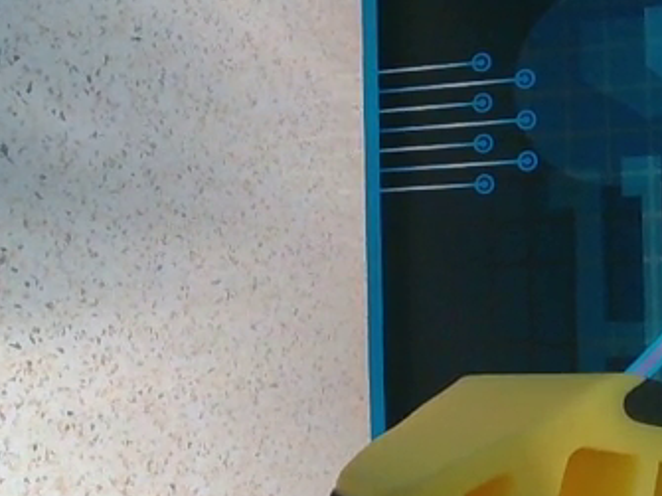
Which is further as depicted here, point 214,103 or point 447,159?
point 447,159

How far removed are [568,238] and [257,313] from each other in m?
0.32

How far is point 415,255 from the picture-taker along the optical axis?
2.297 feet

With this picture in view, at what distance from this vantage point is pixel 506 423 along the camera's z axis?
97 millimetres

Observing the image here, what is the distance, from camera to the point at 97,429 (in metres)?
0.32

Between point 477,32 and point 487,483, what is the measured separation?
25.83 inches

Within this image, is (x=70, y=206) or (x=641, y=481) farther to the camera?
(x=70, y=206)

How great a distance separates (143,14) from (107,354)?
0.15 metres

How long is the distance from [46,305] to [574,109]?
500 mm

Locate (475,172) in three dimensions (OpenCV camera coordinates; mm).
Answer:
(130, -67, 687)

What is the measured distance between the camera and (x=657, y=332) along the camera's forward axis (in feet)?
2.02

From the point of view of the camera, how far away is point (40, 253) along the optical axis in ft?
0.98

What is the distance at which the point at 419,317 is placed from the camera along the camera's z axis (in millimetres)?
693

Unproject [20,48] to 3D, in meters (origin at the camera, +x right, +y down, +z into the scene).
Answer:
(-0.110, -0.071, 0.298)

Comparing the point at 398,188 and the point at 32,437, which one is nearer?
the point at 32,437

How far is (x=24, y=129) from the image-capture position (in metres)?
0.30

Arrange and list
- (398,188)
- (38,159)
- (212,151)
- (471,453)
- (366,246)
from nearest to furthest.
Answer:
(471,453) < (38,159) < (212,151) < (366,246) < (398,188)

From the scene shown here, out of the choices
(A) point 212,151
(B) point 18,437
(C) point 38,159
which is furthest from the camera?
(A) point 212,151

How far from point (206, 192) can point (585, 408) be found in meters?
0.33

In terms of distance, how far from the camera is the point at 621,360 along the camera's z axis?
626mm

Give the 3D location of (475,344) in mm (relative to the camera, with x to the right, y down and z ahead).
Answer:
(129, 86, 673)

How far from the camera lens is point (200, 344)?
1.303 ft

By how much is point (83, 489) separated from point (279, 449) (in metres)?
0.18
